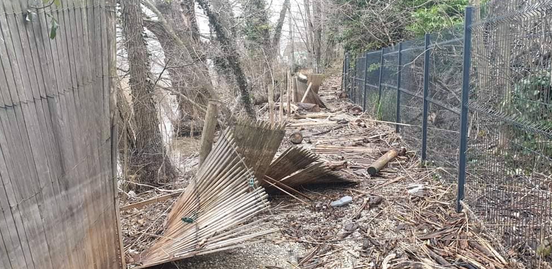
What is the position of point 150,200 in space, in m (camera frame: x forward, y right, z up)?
(5.19, -1.47, -0.77)

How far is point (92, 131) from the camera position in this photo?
299cm

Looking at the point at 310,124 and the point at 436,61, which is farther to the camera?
the point at 310,124

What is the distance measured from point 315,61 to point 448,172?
19.8 meters

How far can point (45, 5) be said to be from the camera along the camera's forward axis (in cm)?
227

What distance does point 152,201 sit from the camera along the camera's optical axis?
5273 millimetres

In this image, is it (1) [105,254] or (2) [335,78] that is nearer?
(1) [105,254]

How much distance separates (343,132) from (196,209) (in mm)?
6460

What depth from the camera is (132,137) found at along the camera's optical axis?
6.80m

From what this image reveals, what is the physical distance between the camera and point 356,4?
49.6ft

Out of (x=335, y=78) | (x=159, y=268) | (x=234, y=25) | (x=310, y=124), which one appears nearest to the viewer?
(x=159, y=268)

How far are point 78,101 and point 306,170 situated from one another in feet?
10.5

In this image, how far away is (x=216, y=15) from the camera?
11.2 m

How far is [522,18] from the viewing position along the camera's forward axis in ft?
10.8

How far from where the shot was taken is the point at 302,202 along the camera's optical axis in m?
5.44

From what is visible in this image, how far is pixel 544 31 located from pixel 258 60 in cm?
1325

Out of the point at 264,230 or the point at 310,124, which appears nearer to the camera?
the point at 264,230

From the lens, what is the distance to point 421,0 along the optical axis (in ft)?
43.6

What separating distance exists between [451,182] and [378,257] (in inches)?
78.9

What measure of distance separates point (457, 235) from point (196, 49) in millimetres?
8781

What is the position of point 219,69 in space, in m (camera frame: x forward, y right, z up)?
(12.28, -1.55, 1.80)

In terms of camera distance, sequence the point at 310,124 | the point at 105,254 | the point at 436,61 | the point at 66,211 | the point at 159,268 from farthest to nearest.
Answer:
1. the point at 310,124
2. the point at 436,61
3. the point at 159,268
4. the point at 105,254
5. the point at 66,211

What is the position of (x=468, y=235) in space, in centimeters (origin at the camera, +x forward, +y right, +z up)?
(415, 177, -93)
